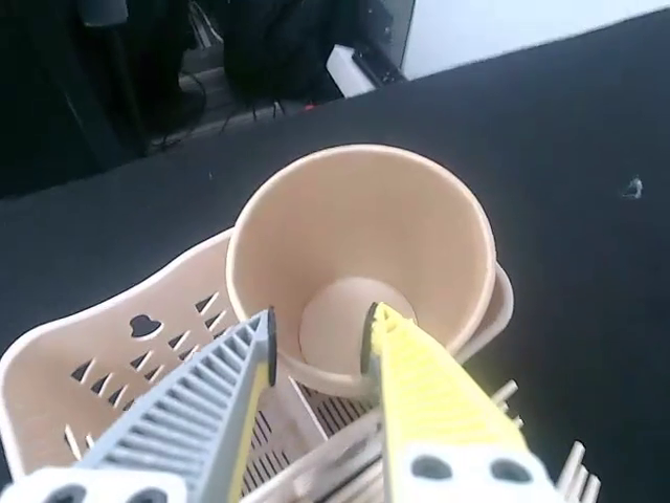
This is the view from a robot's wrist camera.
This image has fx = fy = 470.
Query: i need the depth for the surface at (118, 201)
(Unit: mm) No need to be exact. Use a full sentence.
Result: Looking through the camera, the surface at (118, 201) is about 377 mm away.
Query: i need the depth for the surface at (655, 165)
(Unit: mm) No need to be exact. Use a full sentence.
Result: Looking through the camera, the surface at (655, 165) is about 393 mm away.
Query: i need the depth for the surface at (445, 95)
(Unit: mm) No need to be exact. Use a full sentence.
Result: Looking through the camera, the surface at (445, 95) is about 440 mm away.
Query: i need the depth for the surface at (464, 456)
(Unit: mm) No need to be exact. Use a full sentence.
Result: Looking through the camera, the surface at (464, 456) is about 77 mm away.
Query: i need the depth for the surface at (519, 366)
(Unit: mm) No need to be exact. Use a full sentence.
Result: Looking through the camera, the surface at (519, 366) is about 302 mm away.
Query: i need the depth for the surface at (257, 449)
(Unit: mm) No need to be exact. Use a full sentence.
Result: Looking through the camera, the surface at (257, 449) is about 276 mm away.
